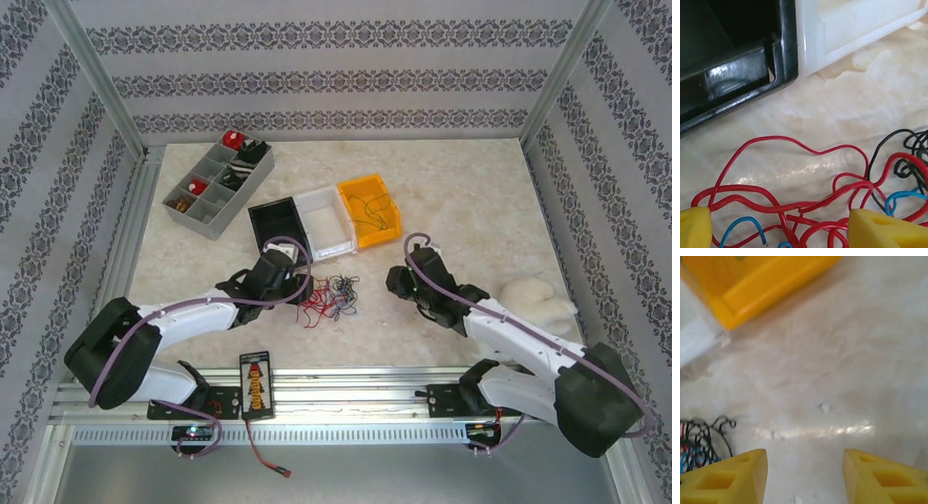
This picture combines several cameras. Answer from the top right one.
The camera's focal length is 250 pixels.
> How far forward until the jaws are level with the black bin at pixel (738,82)?
About 4.1 centimeters
> Is the target, the black bin at pixel (738,82), left or right of where the fingers are?
Left
> How much do I need to move up or down, in my own frame, to center the gripper on the black bin at pixel (738,82)?
4.1 centimeters up
